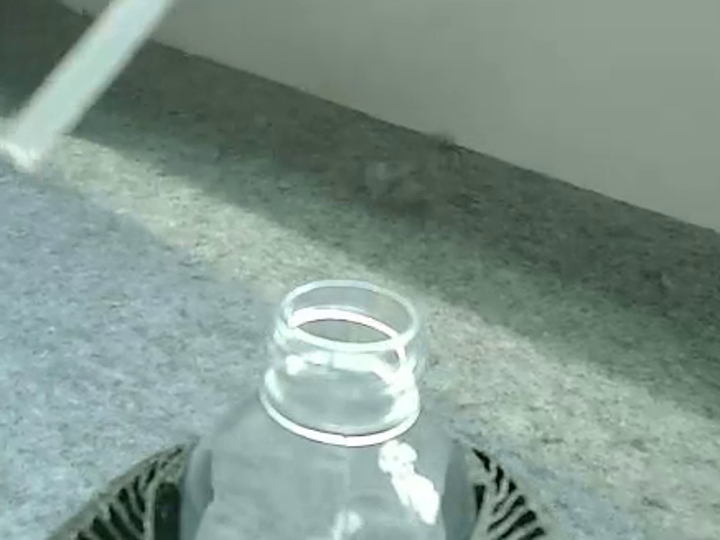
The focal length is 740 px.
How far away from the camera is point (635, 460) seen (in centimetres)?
28.1

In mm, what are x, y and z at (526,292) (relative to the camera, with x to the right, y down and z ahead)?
(80, 11, 364)

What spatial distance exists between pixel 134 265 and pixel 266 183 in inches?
4.19

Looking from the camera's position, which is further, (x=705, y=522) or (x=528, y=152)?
(x=528, y=152)

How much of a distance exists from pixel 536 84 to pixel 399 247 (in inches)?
5.72

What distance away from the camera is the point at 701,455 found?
0.287 meters

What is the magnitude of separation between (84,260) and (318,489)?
0.274m

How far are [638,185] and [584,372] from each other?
169mm

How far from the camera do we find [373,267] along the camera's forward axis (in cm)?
36.8

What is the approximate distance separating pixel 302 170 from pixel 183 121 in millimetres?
98

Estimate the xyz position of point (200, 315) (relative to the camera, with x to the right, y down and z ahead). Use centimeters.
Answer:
(-7.1, 2.0, 32.4)

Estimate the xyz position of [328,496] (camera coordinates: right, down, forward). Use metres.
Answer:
(-0.005, 0.034, 0.108)

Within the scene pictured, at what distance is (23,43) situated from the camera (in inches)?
22.75

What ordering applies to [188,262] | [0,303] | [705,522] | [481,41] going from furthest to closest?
[481,41] > [188,262] > [0,303] > [705,522]

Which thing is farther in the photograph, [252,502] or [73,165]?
[73,165]

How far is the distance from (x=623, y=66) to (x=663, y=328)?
156 mm

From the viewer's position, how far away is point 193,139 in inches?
18.41

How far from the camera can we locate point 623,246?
0.408 meters

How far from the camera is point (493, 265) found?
15.00 inches

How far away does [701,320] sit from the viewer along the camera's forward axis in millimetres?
359

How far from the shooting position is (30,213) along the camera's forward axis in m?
0.379

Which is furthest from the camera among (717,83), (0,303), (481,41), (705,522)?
(481,41)

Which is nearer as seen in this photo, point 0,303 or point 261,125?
point 0,303
